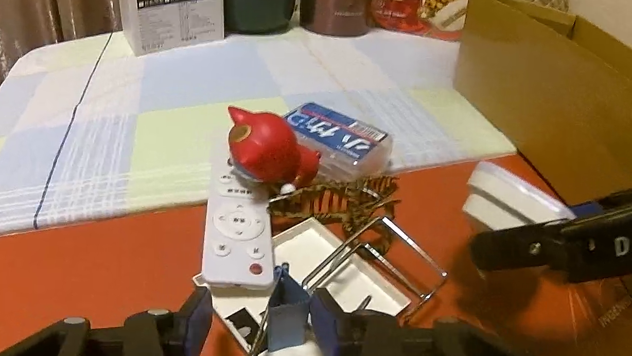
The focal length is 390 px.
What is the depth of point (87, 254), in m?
0.232
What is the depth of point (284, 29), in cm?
55.4
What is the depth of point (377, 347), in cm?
8.2
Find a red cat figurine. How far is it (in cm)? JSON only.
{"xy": [266, 152], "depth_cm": 22.9}
